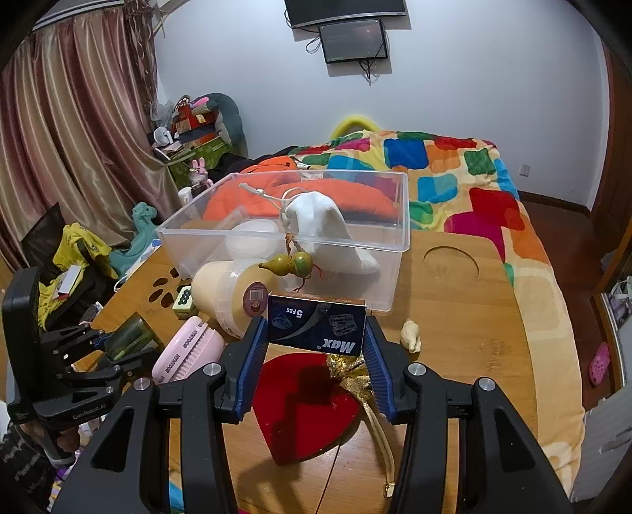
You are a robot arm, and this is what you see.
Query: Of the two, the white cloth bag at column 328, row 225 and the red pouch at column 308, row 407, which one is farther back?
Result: That's the white cloth bag.
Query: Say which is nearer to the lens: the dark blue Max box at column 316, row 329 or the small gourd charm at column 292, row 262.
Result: It looks like the dark blue Max box is nearer.
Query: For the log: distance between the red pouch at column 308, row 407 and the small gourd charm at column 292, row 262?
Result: approx 10.3 cm
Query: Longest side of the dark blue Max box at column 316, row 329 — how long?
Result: That's around 4.7 cm.
